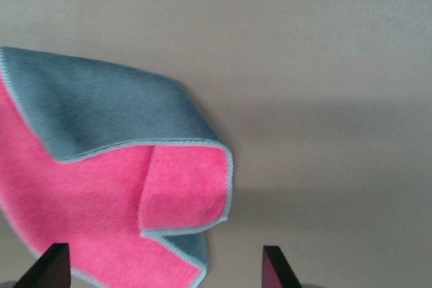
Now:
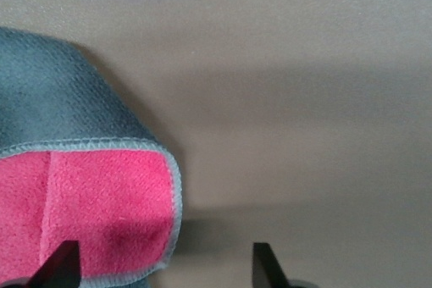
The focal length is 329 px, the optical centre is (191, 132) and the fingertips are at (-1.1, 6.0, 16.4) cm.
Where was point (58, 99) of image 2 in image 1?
[167, 114]
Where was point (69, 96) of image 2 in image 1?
[174, 113]
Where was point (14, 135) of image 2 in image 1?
[130, 134]
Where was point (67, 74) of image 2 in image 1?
[174, 99]
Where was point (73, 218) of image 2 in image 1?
[164, 189]
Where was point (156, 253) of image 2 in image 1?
[214, 216]
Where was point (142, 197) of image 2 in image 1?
[207, 179]
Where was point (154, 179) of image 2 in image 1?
[216, 167]
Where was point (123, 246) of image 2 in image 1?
[194, 209]
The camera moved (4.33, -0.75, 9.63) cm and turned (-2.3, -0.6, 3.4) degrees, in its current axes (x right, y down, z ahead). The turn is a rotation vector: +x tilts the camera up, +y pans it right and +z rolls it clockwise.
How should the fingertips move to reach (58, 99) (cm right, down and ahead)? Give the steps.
In image 1: (167, 114)
Lens distortion: small
Corrected for the turn = (167, 114) rotated by (2.3, 0.6, -3.4) degrees = (169, 102)
Shift in x = 169 - 58 = 111 px
Pixels from centre = 169 - 191 = -22 px
Depth = (focal length × move right - pixels from centre × move ahead) / shift = (329 × 4.33 - (-22) × 9.63) / 111 = (1424.57 - (-211.86)) / 111 = 1636.43 / 111 = 14.7 cm
Right of the camera = (x - centre x) × depth / focal length = (58 - 191) × 14.7 / 329 = -5.9 cm
Down from the camera = (y - centre y) × depth / focal length = (99 - 132) × 14.7 / 329 = -1.5 cm
From the fingertips = (right, down, depth) - fingertips = (-5.9, -1.5, 14.7) - (-1.1, 6.0, 16.4) = (-4.8, -7.5, -1.7) cm
Between the fingers? no
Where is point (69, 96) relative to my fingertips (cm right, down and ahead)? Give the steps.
In image 1: (174, 113)
Lens distortion: small
Corrected for the turn = (174, 113) rotated by (2.3, 0.6, -3.4) degrees = (176, 101)
Shift in x = 176 - 69 = 107 px
Pixels from centre = 176 - 191 = -15 px
Depth = (focal length × move right - pixels from centre × move ahead) / shift = (329 × 4.33 - (-15) × 9.63) / 107 = (1424.57 - (-144.45)) / 107 = 1569.02 / 107 = 14.7 cm
Right of the camera = (x - centre x) × depth / focal length = (69 - 191) × 14.7 / 329 = -5.5 cm
Down from the camera = (y - centre y) × depth / focal length = (96 - 132) × 14.7 / 329 = -1.6 cm
From the fingertips = (right, down, depth) - fingertips = (-5.5, -1.6, 14.7) - (-1.1, 6.0, 16.4) = (-4.4, -7.6, -1.7) cm
Between the fingers? no
